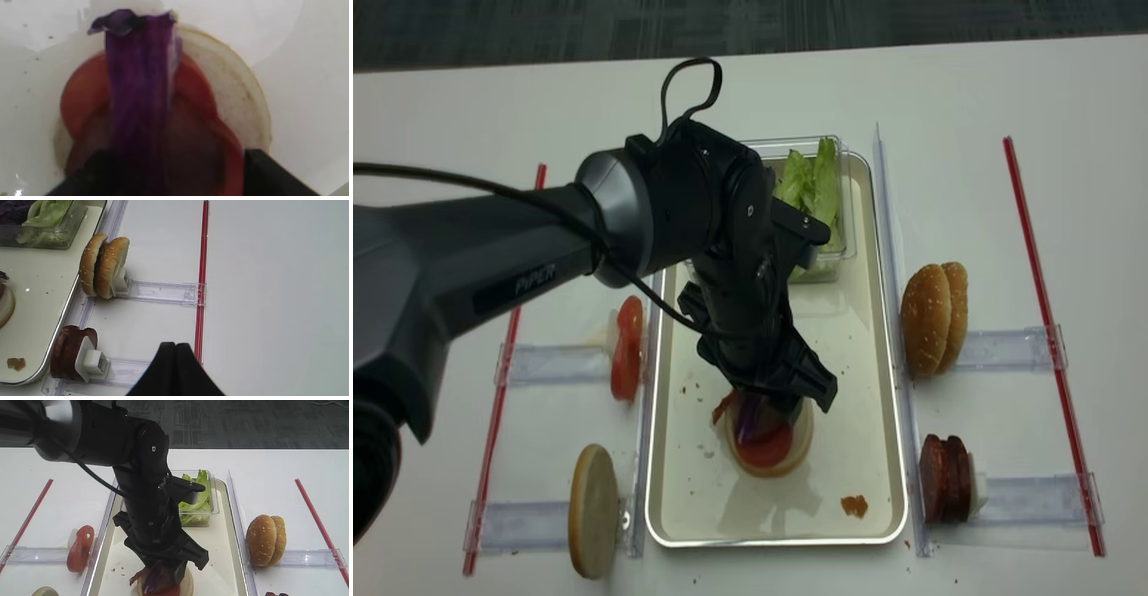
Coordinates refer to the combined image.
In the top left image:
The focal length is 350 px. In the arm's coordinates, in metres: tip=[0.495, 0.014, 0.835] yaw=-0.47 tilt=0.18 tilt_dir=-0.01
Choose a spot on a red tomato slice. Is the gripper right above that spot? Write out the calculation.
Red tomato slice: pixel (83, 92)
Going straight down, the gripper lands at: (177, 166)
Gap right in the picture ≈ -0.031 m
Gap up in the picture ≈ 0.026 m
Picture right, in the arm's axes = (cos(yaw), sin(yaw)) = (cos(-0.47), sin(-0.47)) = (0.892, -0.453)
Picture up, in the arm's axes = (-sin(yaw), cos(yaw)) = (0.453, 0.892)
Move = gap right × picture right + gap up × picture up = -0.031 × (0.892, -0.453) + 0.026 × (0.453, 0.892) = (-0.016, 0.037) m
New position = tip + move = (0.495, 0.014) + (-0.016, 0.037) = (0.479, 0.051) m
Distance to move = √((-0.016)² + 0.037²) = 0.040 m
Lined up (within 0.02 m)? 0.040 ≥ 0.02, so no
